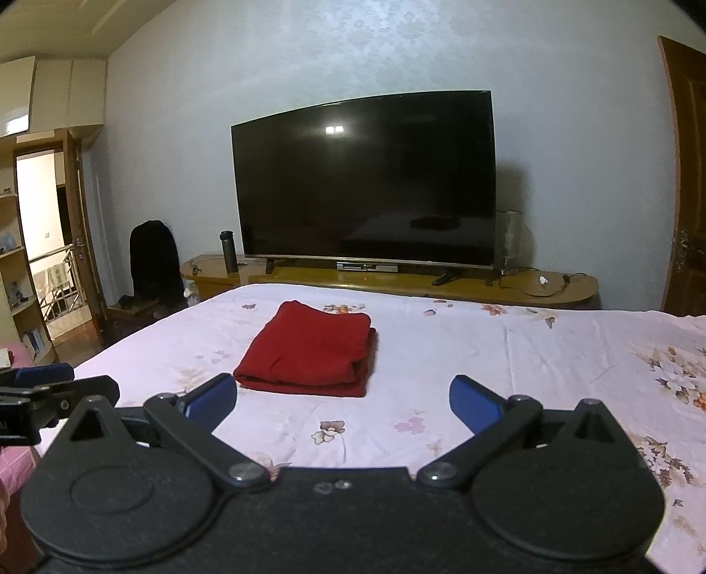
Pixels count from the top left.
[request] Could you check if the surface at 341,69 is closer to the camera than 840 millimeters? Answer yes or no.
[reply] no
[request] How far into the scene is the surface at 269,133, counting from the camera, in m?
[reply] 1.308 meters
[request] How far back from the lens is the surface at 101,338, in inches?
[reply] 99.1 inches
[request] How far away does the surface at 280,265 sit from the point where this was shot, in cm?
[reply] 158.2 centimeters
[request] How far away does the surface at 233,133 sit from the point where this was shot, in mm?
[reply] 1372 millimeters
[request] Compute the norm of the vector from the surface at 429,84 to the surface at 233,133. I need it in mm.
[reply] 957 millimeters
